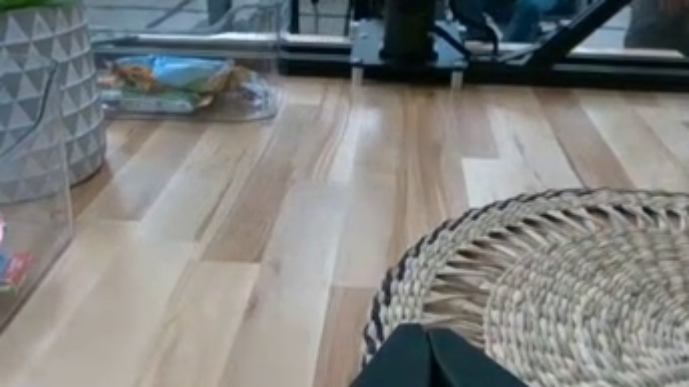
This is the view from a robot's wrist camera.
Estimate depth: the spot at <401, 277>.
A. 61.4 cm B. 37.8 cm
B
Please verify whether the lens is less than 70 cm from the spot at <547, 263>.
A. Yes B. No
A
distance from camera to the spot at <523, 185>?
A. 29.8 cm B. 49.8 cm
B
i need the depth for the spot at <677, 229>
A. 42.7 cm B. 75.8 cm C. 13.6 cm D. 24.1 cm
A
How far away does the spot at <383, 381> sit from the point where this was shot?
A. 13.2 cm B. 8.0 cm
B
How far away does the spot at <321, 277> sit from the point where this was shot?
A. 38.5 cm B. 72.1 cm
A
